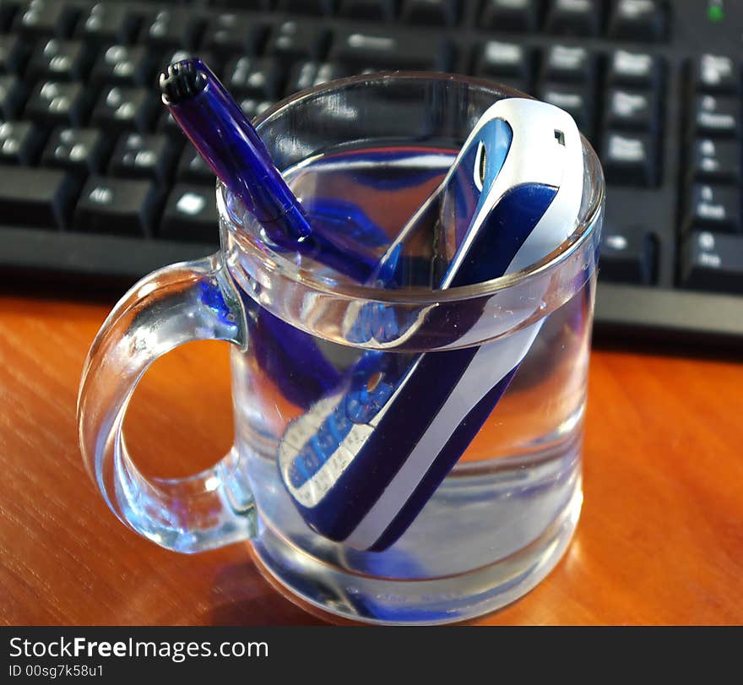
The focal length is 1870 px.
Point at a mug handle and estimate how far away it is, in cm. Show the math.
Position in the image: (116, 383)
Edge pixels: (156, 272), (169, 548)
Apparent size = sqrt((169 - 156)**2 + (548 - 272)**2) = 276 px
Physical size ~ 5.8 cm
Depth = focal length * physical size / apparent size = 1870 * 5.8 / 276 = 39.3 cm
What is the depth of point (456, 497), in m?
0.400
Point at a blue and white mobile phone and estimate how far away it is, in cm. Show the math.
Position in the image: (444, 388)
Edge pixels: (333, 537), (555, 108)
Apparent size = sqrt((555 - 333)**2 + (537 - 108)**2) = 483 px
Physical size ~ 9.9 cm
Depth = focal length * physical size / apparent size = 1870 * 9.9 / 483 = 38.3 cm
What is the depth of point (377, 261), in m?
0.402
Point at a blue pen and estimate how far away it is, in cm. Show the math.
Position in the image: (251, 167)
Edge pixels: (166, 69), (359, 280)
Apparent size = sqrt((359 - 166)**2 + (280 - 69)**2) = 286 px
Physical size ~ 5.7 cm
Depth = focal length * physical size / apparent size = 1870 * 5.7 / 286 = 37.3 cm
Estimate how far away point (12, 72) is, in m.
0.526
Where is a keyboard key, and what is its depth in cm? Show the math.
Position in the image: (389, 51)
Edge pixels: (332, 46), (450, 56)
Apparent size = sqrt((450 - 332)**2 + (56 - 46)**2) = 118 px
Physical size ~ 3.3 cm
Depth = focal length * physical size / apparent size = 1870 * 3.3 / 118 = 52.3 cm
